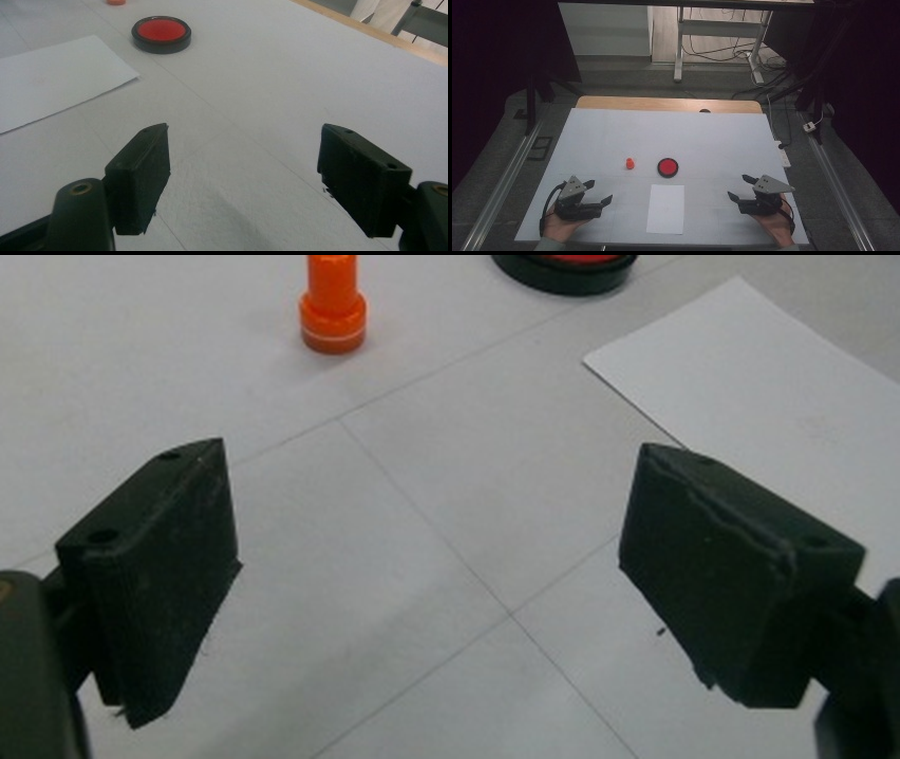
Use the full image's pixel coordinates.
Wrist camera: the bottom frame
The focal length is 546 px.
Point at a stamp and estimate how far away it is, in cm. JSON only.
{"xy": [332, 296], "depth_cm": 19.7}
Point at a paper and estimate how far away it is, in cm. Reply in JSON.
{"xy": [778, 401], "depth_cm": 21.4}
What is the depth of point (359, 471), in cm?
18.0
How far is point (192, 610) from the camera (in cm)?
8.9
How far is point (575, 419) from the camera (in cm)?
20.1
